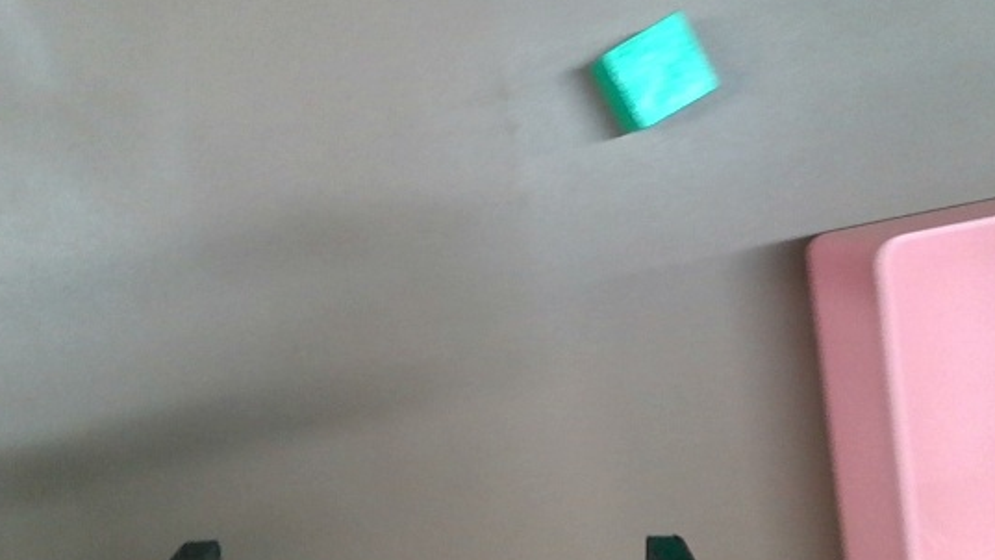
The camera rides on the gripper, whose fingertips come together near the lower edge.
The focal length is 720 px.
The forward distance from the fingertips along the tool axis to the green cube is 10.2 in.
The sideways and vertical offset from the gripper's axis to the green cube is 4.3 in right and 5.9 in up.
To grasp the pink bin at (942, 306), the jaws have to slide right.
